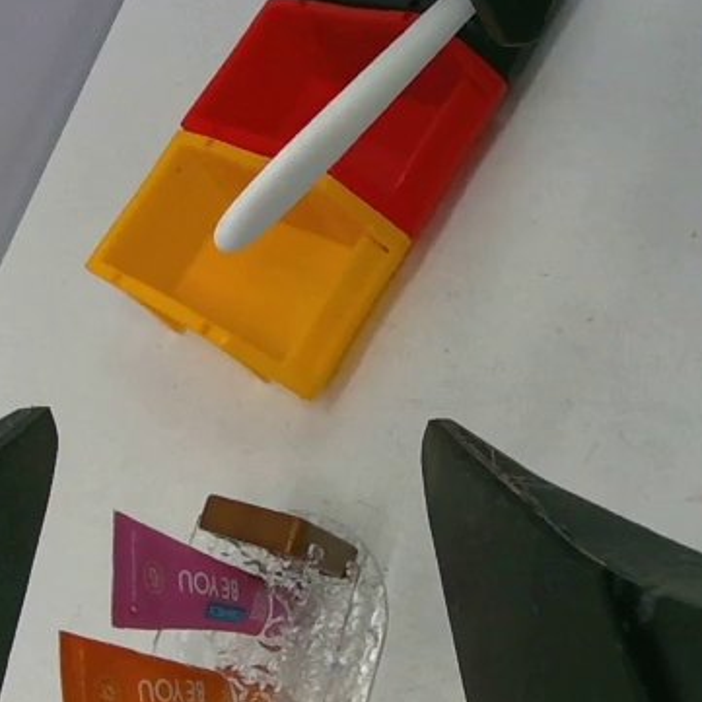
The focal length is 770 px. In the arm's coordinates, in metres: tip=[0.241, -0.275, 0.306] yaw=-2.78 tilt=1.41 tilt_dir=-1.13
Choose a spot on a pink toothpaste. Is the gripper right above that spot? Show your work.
Pink toothpaste: at (168, 584)
Spot straight below the gripper: (522, 637)
Offset right in the image ≈ -0.120 m
Offset up in the image ≈ 0.011 m
Image right, in the arm's axes = (cos(yaw), sin(yaw)) = (cos(-2.78), sin(-2.78)) = (-0.935, -0.354)
Image up, in the arm's axes = (-sin(yaw), cos(yaw)) = (0.354, -0.935)
Move = offset right × image right + offset up × image up = -0.120 × (-0.935, -0.354) + 0.011 × (0.354, -0.935) = (0.116, 0.032) m
Goal = tip + move = (0.241, -0.275) + (0.116, 0.032) = (0.357, -0.243) m
Distance to move = √(0.116² + 0.032²) = 0.120 m
Lined up (within 0.02 m)? 0.120 ≥ 0.02, so no
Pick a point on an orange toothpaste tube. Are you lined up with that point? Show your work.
Orange toothpaste tube: at (129, 697)
Spot straight below the gripper: (522, 637)
Offset right in the image ≈ -0.137 m
Offset up in the image ≈ -0.033 m
Image right, in the arm's axes = (cos(yaw), sin(yaw)) = (cos(-2.78), sin(-2.78)) = (-0.935, -0.354)
Image up, in the arm's axes = (-sin(yaw), cos(yaw)) = (0.354, -0.935)
Move = offset right × image right + offset up × image up = -0.137 × (-0.935, -0.354) + (-0.033) × (0.354, -0.935) = (0.116, 0.079) m
Goal = tip + move = (0.241, -0.275) + (0.116, 0.079) = (0.357, -0.196) m
Distance to move = √(0.116² + 0.079²) = 0.140 m
Lined up (within 0.02 m)? 0.140 ≥ 0.02, so no
